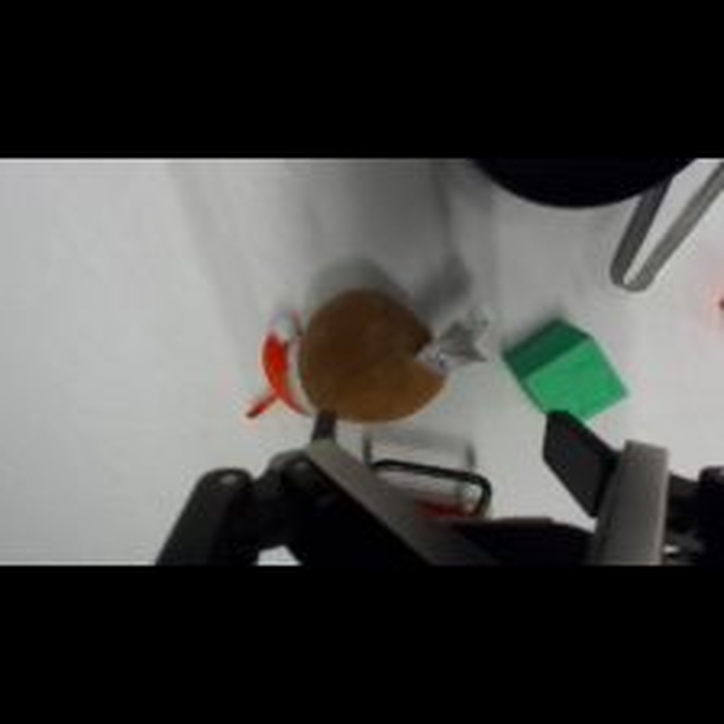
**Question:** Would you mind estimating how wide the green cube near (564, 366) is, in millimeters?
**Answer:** 55

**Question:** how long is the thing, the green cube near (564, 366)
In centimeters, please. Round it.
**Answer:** 8

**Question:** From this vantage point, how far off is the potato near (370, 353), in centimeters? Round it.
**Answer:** 25

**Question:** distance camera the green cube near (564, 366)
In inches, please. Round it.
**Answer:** 11

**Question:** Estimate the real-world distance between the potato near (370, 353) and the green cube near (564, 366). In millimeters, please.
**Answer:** 142

